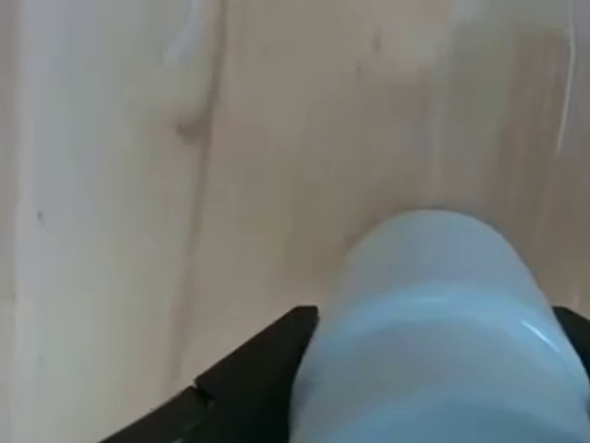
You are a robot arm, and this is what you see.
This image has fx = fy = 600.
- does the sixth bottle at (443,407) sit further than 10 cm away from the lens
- No.
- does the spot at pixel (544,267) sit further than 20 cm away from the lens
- No.
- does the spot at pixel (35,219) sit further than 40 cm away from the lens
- No.
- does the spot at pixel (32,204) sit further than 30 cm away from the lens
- No.
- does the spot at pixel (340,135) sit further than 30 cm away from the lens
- No.
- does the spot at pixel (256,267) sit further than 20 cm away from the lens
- No.
